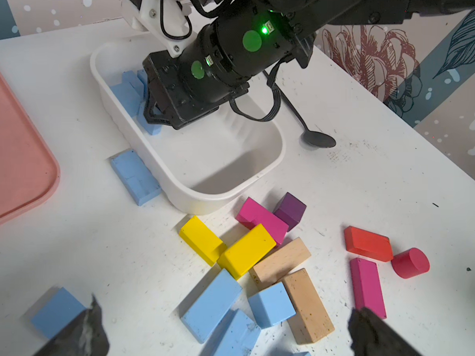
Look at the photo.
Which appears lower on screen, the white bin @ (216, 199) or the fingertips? the fingertips
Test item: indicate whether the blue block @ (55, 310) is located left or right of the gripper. left
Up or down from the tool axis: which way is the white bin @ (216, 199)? down
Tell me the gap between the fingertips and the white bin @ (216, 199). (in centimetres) 16.4
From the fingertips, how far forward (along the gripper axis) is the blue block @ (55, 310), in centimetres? 8.3
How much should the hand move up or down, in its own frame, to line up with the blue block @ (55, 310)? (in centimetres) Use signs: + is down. 10.7
